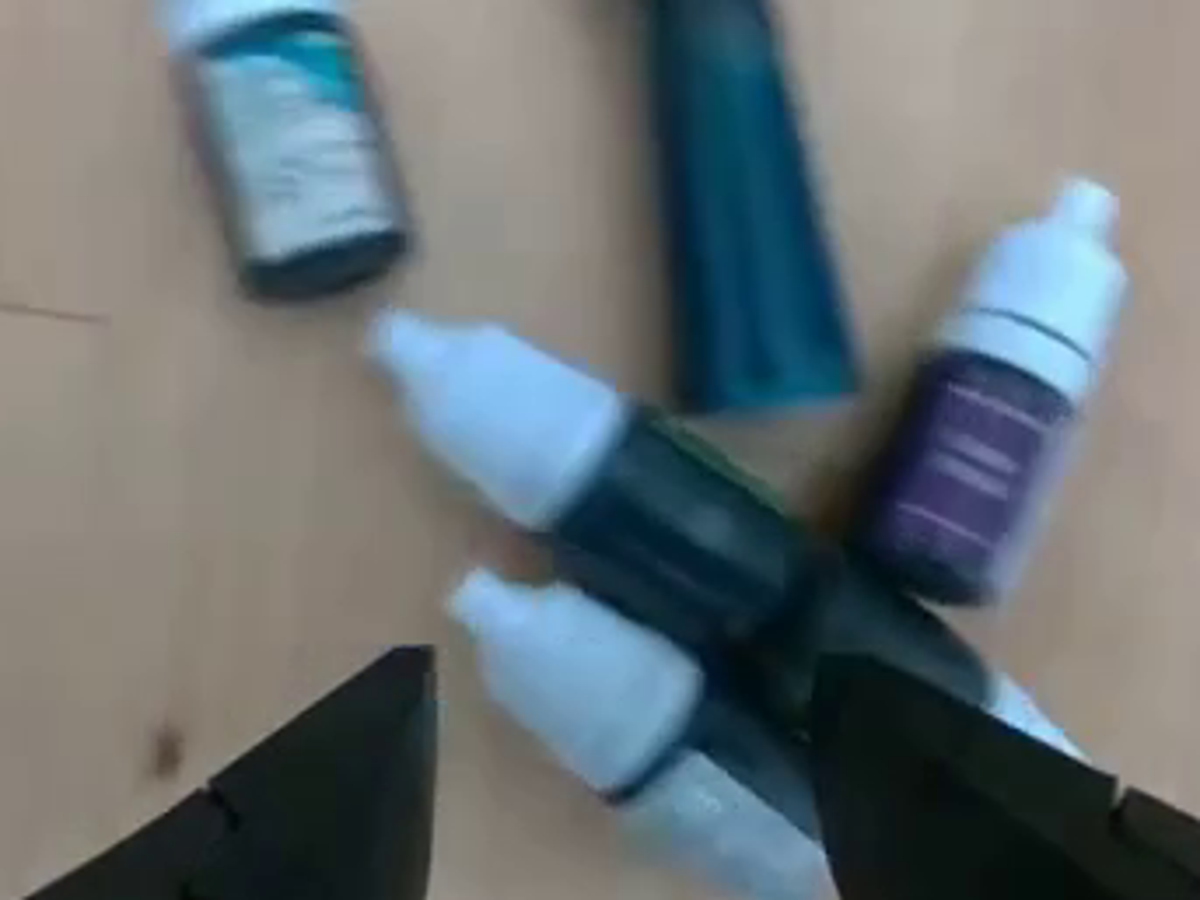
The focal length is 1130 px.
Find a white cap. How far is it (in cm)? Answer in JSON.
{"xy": [516, 418], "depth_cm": 10.5}
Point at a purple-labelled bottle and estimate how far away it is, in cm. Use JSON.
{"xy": [949, 513], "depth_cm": 11.2}
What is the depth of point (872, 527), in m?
0.115
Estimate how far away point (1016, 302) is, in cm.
11.7
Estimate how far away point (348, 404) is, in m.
0.119
